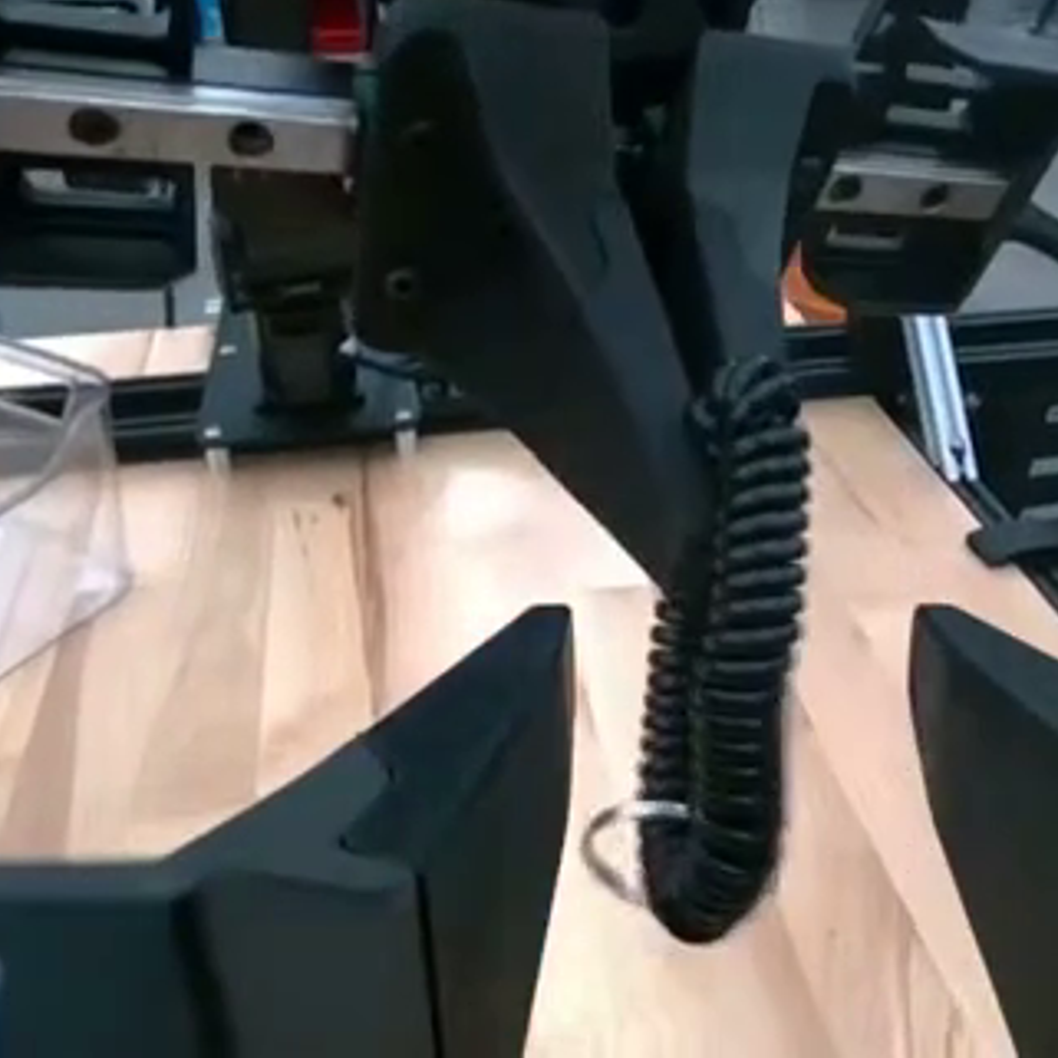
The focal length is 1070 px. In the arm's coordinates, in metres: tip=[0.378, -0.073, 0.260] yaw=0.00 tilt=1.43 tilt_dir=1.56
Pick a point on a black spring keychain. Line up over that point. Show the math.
Black spring keychain: pixel (726, 664)
Spot straight below the gripper: (744, 724)
Offset right in the image ≈ -0.001 m
Offset up in the image ≈ 0.004 m
Image right, in the arm's axes = (cos(yaw), sin(yaw)) = (cos(0.00), sin(0.00)) = (1.000, 0.000)
Image up, in the arm's axes = (-sin(yaw), cos(yaw)) = (0.000, 1.000)
Move = offset right × image right + offset up × image up = -0.001 × (1.000, 0.000) + 0.004 × (0.000, 1.000) = (-0.001, 0.004) m
Target = tip + move = (0.378, -0.073) + (-0.001, 0.004) = (0.377, -0.069) m
Distance to move = √((-0.001)² + 0.004²) = 0.004 m
Already lined up (within 0.02 m)? 0.004 < 0.02, so yes
